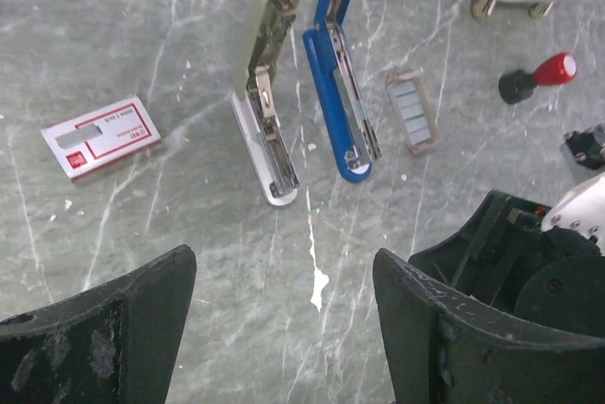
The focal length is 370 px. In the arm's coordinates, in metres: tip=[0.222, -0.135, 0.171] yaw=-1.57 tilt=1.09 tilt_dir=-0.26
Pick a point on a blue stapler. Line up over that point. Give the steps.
Blue stapler: at (353, 137)
Going straight down, the gripper lands at: (198, 254)
Offset right in the picture: about 0.131 m
Offset up in the picture: about 0.111 m
Picture right, in the arm's axes = (cos(yaw), sin(yaw)) = (cos(-1.57), sin(-1.57)) = (0.001, -1.000)
Picture up, in the arm's axes = (-sin(yaw), cos(yaw)) = (1.000, 0.001)
Move = offset right * picture right + offset up * picture up = 0.131 * (0.001, -1.000) + 0.111 * (1.000, 0.001) = (0.111, -0.131) m
Goal = tip + move = (0.222, -0.135) + (0.111, -0.131) = (0.333, -0.266) m
Distance to move = sqrt(0.111^2 + (-0.131)^2) = 0.172 m
Already lined up (within 0.02 m)? 0.172 >= 0.02, so no
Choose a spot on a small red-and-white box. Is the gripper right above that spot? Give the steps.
Small red-and-white box: at (94, 139)
Going straight down, the gripper lands at: (198, 254)
Offset right in the picture: about -0.080 m
Offset up in the picture: about 0.078 m
Picture right, in the arm's axes = (cos(yaw), sin(yaw)) = (cos(-1.57), sin(-1.57)) = (0.001, -1.000)
Picture up, in the arm's axes = (-sin(yaw), cos(yaw)) = (1.000, 0.001)
Move = offset right * picture right + offset up * picture up = -0.080 * (0.001, -1.000) + 0.078 * (1.000, 0.001) = (0.078, 0.080) m
Goal = tip + move = (0.222, -0.135) + (0.078, 0.080) = (0.300, -0.055) m
Distance to move = sqrt(0.078^2 + 0.080^2) = 0.112 m
Lined up (within 0.02 m)? 0.112 >= 0.02, so no
